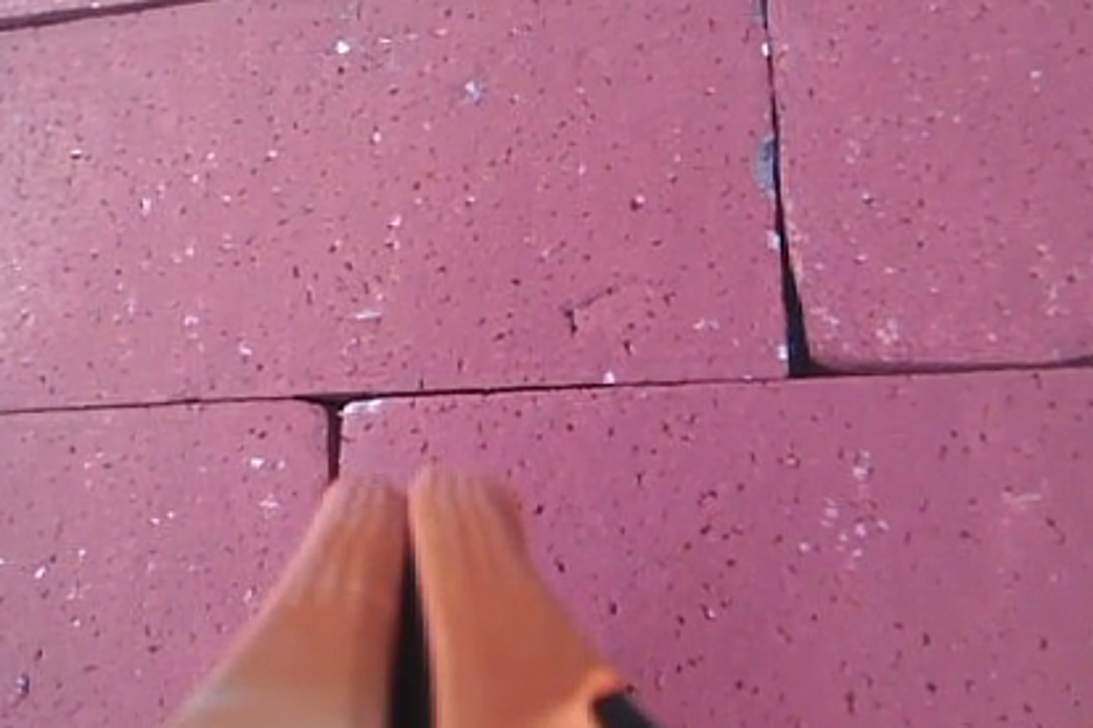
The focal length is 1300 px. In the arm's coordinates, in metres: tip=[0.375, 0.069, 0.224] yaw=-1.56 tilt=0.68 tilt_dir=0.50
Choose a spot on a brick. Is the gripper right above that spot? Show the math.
Brick: pixel (1025, 70)
Where the gripper would land: (703, 555)
Error right in the picture ≈ 0.076 m
Error up in the picture ≈ 0.111 m
Picture right, in the arm's axes = (cos(yaw), sin(yaw)) = (cos(-1.56), sin(-1.56)) = (0.011, -1.000)
Picture up, in the arm's axes = (-sin(yaw), cos(yaw)) = (1.000, 0.011)
Move = error right × picture right + error up × picture up = 0.076 × (0.011, -1.000) + 0.111 × (1.000, 0.011) = (0.112, -0.075) m
Goal = tip + move = (0.375, 0.069) + (0.112, -0.075) = (0.487, -0.006) m
Length of the move = √(0.112² + (-0.075)²) = 0.135 m
Lined up (within 0.02 m)? 0.135 ≥ 0.02, so no
